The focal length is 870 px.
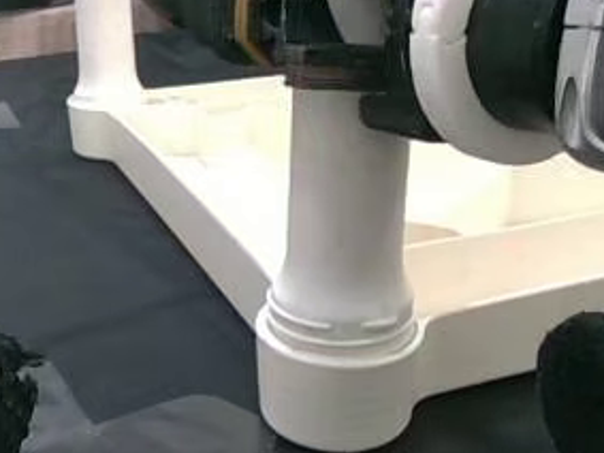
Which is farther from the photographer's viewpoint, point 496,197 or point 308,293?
point 496,197

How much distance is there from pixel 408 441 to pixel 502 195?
0.659ft

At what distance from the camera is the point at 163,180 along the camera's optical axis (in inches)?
17.42

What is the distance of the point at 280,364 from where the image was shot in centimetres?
26.9

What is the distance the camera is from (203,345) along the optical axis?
0.342 meters

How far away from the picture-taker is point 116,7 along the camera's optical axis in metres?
0.532

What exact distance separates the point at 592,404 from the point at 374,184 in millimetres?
162

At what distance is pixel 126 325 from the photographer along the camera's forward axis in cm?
35.5

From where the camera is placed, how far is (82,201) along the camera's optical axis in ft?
1.569

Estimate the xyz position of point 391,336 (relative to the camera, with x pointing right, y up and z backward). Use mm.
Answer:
(27, -34, -269)

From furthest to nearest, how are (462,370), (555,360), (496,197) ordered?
(496,197) → (462,370) → (555,360)

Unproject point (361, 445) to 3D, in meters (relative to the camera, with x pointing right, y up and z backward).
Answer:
(0.019, -0.069, -0.276)

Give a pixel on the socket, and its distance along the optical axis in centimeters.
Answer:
(336, 381), 26.4 centimeters

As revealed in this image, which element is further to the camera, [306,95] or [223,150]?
[223,150]

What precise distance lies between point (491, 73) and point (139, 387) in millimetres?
186

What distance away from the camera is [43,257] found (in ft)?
1.353

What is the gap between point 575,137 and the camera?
0.162 metres

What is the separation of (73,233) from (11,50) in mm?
810
